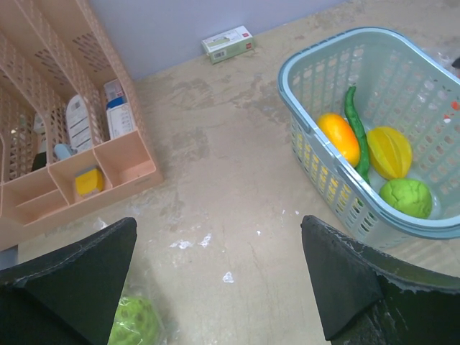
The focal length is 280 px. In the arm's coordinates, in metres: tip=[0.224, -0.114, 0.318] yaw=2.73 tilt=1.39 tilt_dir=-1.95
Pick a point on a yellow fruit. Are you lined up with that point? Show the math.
Yellow fruit: pixel (390, 150)
Going straight down, the gripper lands at: (257, 300)
Error right in the picture ~ 0.221 m
Error up in the picture ~ 0.203 m
Picture right, in the arm's axes = (cos(yaw), sin(yaw)) = (cos(2.73), sin(2.73)) = (-0.916, 0.400)
Picture up, in the arm's axes = (-sin(yaw), cos(yaw)) = (-0.400, -0.916)
Move = error right * picture right + error up * picture up = 0.221 * (-0.916, 0.400) + 0.203 * (-0.400, -0.916) = (-0.284, -0.098) m
New position = tip + move = (0.224, -0.114) + (-0.284, -0.098) = (-0.060, -0.212) m
Distance to move = sqrt((-0.284)**2 + (-0.098)**2) = 0.300 m
Lined up (within 0.02 m)? 0.300 >= 0.02, so no
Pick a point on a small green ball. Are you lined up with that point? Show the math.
Small green ball: pixel (407, 195)
Going straight down, the gripper lands at: (257, 300)
Error right in the picture ~ 0.216 m
Error up in the picture ~ 0.116 m
Picture right, in the arm's axes = (cos(yaw), sin(yaw)) = (cos(2.73), sin(2.73)) = (-0.916, 0.400)
Picture up, in the arm's axes = (-sin(yaw), cos(yaw)) = (-0.400, -0.916)
Move = error right * picture right + error up * picture up = 0.216 * (-0.916, 0.400) + 0.116 * (-0.400, -0.916) = (-0.244, -0.020) m
New position = tip + move = (0.224, -0.114) + (-0.244, -0.020) = (-0.020, -0.134) m
Distance to move = sqrt((-0.244)**2 + (-0.020)**2) = 0.245 m
Lined up (within 0.02 m)? 0.245 >= 0.02, so no
